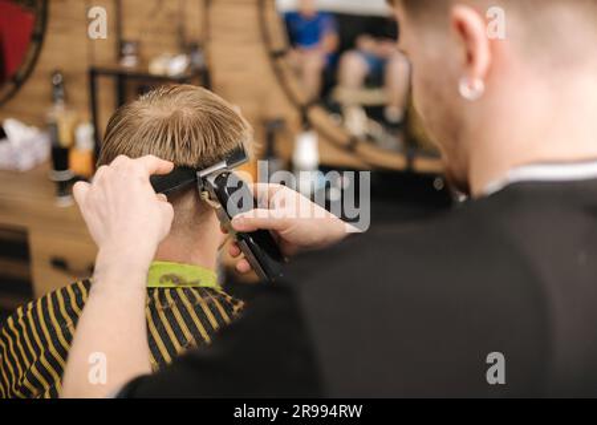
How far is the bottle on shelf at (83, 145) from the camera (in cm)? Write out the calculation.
Endpoints: (83, 121), (81, 176)
Real size ≈ 25.1 cm
Size in the image = √((83 - 81)² + (176 - 121)²) = 55 px
Focal length ≈ 740 px
Distance from the camera = focal length × real size / size in the image = 740 × 25.1 / 55 = 337.7 cm
